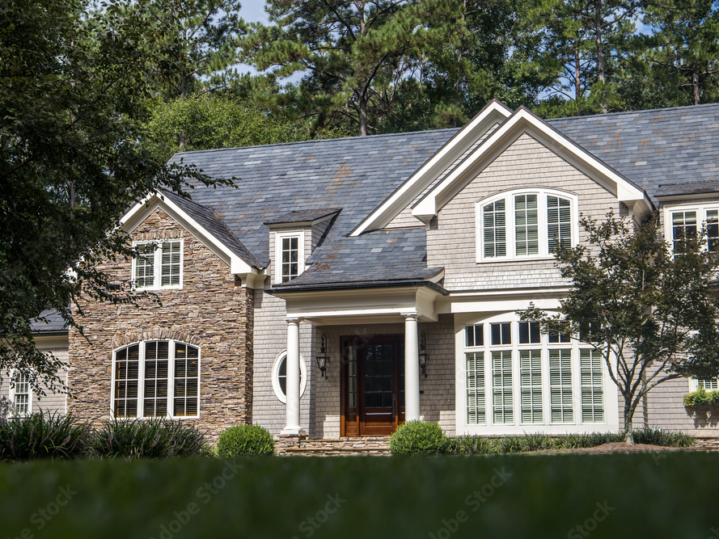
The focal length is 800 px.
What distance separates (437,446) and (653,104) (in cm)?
2674

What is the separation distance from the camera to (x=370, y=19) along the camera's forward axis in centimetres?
4118

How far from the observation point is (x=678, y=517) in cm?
59

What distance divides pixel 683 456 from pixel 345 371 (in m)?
20.1

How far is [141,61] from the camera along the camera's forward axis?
557 inches

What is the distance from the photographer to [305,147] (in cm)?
2565

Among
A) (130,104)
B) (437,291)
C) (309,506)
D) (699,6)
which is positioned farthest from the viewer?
(699,6)

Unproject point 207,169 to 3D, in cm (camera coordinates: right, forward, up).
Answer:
(-486, 2559, 321)

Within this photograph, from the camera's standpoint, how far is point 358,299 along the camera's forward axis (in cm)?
1909

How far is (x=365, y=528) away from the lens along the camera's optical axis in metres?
0.55

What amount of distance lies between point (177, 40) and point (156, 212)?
8354mm

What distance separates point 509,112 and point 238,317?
9.01m

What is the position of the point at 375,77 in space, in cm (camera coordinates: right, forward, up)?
(79, 3884, 935)

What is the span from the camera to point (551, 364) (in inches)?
719

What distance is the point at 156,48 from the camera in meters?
14.7

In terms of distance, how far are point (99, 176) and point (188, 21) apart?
32.4 metres

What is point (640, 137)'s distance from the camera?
70.9 feet

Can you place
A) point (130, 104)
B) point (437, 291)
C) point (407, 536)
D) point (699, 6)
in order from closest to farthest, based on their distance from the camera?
point (407, 536) < point (130, 104) < point (437, 291) < point (699, 6)

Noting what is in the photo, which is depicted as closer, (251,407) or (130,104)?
(130,104)

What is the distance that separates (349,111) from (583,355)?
2546 centimetres

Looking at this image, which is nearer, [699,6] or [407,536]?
[407,536]

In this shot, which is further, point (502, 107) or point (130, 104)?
point (502, 107)

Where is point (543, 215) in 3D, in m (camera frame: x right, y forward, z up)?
(4.32, 18.80, 1.28)
